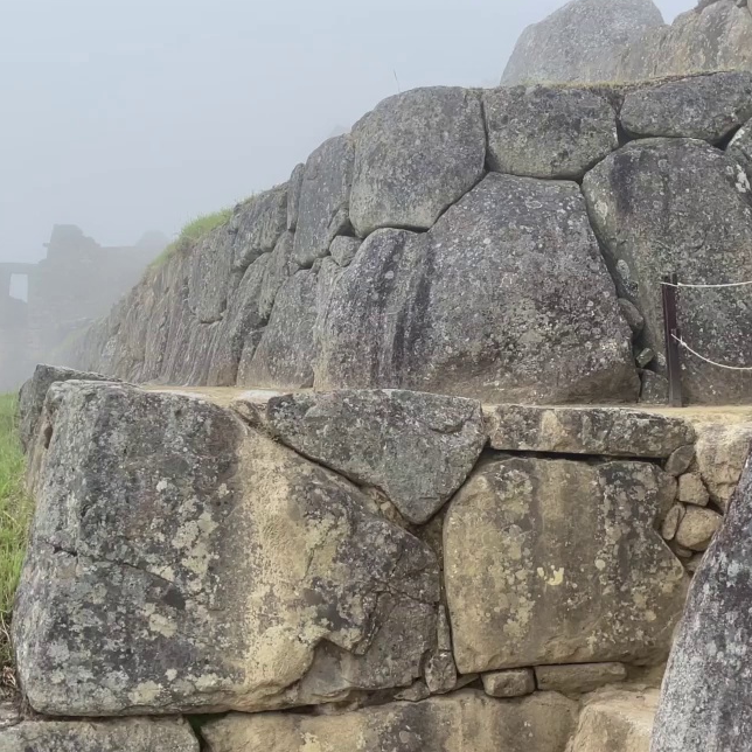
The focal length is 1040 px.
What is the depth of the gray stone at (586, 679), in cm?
434.4
